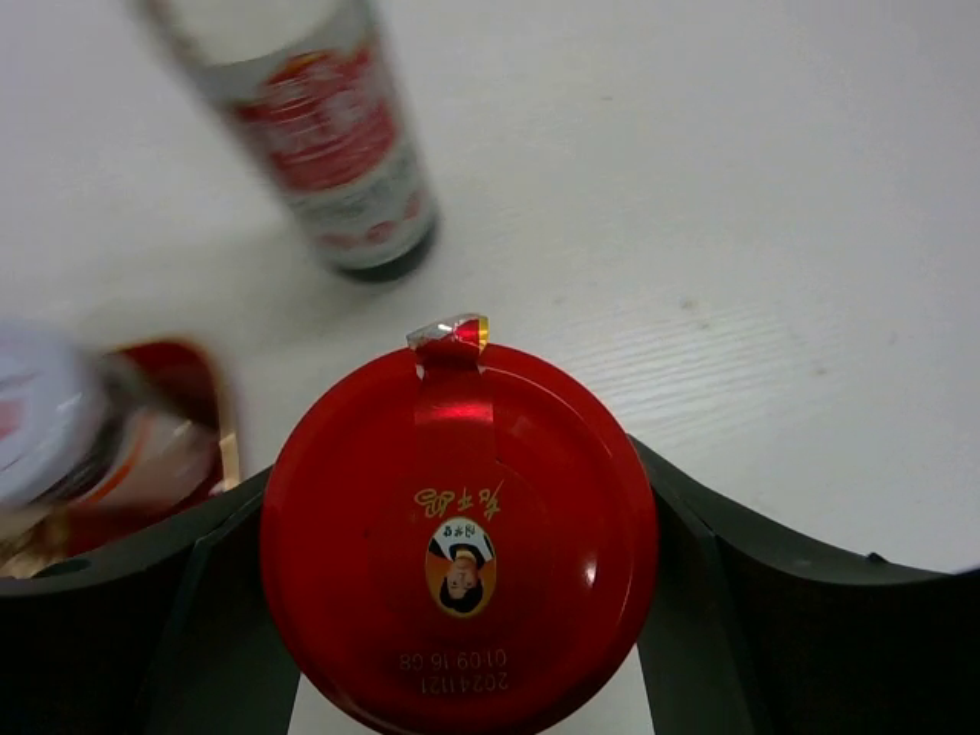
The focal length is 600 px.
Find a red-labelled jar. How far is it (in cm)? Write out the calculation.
Position in the image: (461, 516)
Edges: (316, 402), (601, 687)
Size in the image = sqrt((601 - 316)^2 + (687 - 402)^2) = 403 px
Real size: about 6.2 cm
Distance = focal length * real size / size in the image = 600 * 6.2 / 403 = 9.2 cm
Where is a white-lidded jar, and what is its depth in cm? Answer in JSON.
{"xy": [86, 435], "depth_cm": 19.7}
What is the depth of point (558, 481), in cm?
9.2
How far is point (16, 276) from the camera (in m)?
0.32
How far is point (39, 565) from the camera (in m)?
0.27
